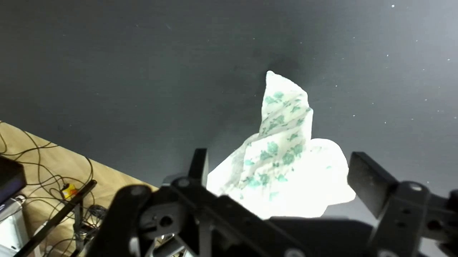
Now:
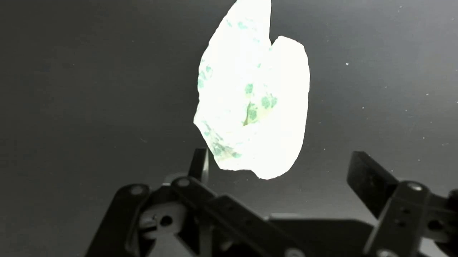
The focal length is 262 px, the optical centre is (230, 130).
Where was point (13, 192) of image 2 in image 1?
[17, 43]
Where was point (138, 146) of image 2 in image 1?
[161, 31]
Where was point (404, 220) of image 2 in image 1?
on the gripper
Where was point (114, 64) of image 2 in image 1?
out of view
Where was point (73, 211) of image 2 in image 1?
[77, 81]
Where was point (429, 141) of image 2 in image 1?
[428, 104]
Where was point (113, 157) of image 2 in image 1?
[132, 35]
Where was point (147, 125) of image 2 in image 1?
[177, 11]
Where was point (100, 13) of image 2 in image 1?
out of view
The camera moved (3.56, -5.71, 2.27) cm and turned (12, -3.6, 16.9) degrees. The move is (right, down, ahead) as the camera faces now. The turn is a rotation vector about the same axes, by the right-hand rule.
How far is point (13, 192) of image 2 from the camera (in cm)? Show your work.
Same point in image 1: (17, 43)
Lens distortion: small
With the camera's turn undone = (17, 43) rotated by (-12, 3.6, -16.9) degrees = (40, 160)
Disparity in y = 160 - 192 = -32 px
Pixels from centre = 160 - 130 = 30 px
Depth = (focal length * move down - pixels from centre * move ahead) / disparity = (262 * (-5.71) - 30 * 2.27) / (-32) = (-1496.02 - 68.1) / (-32) = -1564.12 / (-32) = 48.9 cm
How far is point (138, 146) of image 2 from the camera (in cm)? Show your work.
Same point in image 1: (161, 31)
Lens distortion: small
With the camera's turn undone = (161, 31) rotated by (-12, 3.6, -16.9) degrees = (165, 110)
Disparity in y = 110 - 146 = -36 px
Pixels from centre = 110 - 130 = -20 px
Depth = (focal length * move down - pixels from centre * move ahead) / disparity = (262 * (-5.71) - (-20) * 2.27) / (-36) = (-1496.02 - (-45.4)) / (-36) = -1450.62 / (-36) = 40.3 cm
